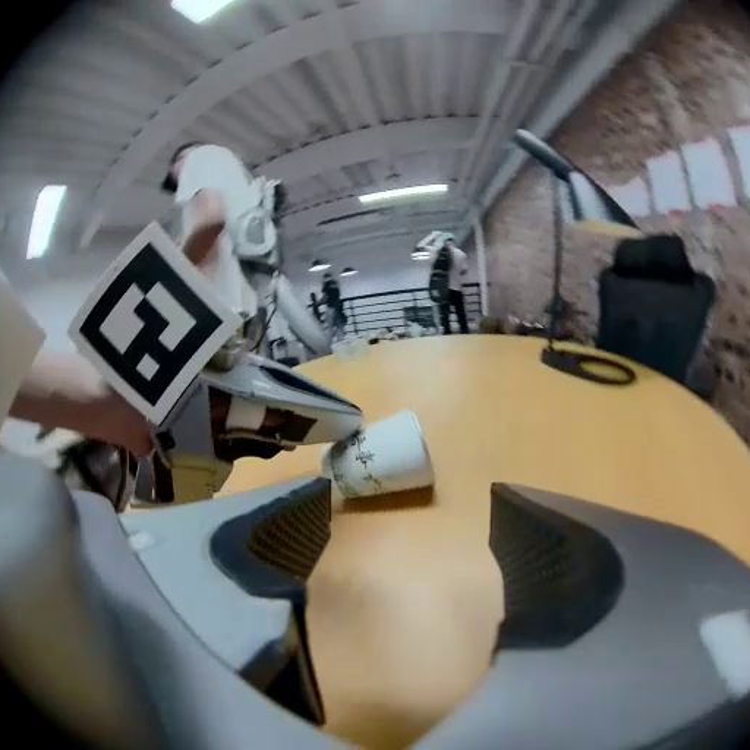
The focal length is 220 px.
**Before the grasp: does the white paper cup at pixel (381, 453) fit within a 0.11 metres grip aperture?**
yep

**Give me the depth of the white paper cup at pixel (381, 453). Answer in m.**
That's 0.169 metres.

